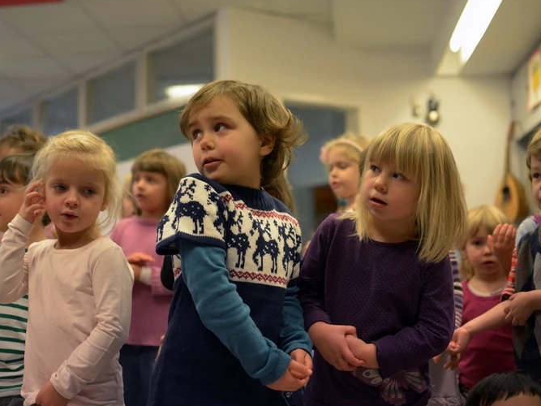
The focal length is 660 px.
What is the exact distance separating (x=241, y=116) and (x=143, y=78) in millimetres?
5236

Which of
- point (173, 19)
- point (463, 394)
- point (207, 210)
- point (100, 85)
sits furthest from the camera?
point (100, 85)

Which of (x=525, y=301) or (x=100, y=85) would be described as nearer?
(x=525, y=301)

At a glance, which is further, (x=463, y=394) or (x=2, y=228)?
(x=463, y=394)

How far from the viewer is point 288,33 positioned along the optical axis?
591 centimetres

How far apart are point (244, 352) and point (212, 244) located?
0.22 meters

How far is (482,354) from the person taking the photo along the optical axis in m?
2.53

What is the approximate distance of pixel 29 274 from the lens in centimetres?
168

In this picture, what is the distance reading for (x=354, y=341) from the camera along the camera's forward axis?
4.96ft

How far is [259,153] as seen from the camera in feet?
5.07

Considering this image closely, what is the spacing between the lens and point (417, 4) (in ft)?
16.8

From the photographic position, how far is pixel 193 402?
4.46 feet

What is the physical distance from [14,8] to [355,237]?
15.5 ft

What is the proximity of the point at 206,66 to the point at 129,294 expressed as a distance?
15.4ft

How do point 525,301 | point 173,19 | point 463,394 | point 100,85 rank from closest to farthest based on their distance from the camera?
point 525,301
point 463,394
point 173,19
point 100,85

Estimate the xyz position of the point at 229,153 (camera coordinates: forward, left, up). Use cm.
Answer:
(145, 9, 11)

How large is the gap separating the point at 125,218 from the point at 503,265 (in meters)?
1.75

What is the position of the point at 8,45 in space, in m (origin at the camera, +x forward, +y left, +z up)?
(6.11, 2.49, 1.50)

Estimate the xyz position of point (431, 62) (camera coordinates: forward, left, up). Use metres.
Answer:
(6.07, -1.44, 1.27)

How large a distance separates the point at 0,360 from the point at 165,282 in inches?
23.5

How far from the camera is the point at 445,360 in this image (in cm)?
257

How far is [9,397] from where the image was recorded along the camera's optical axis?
71.7 inches

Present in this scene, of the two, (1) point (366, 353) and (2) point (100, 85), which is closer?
(1) point (366, 353)
